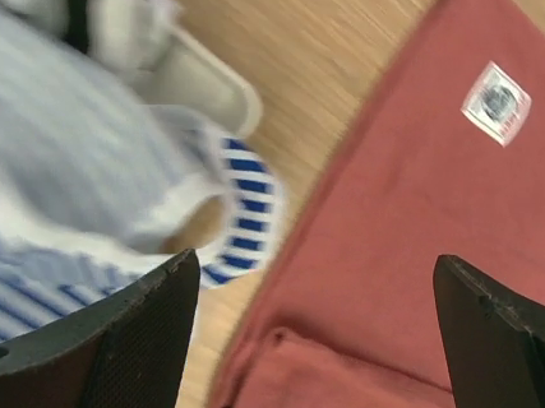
* **distance from fingertips to the small white label:** 239 millimetres
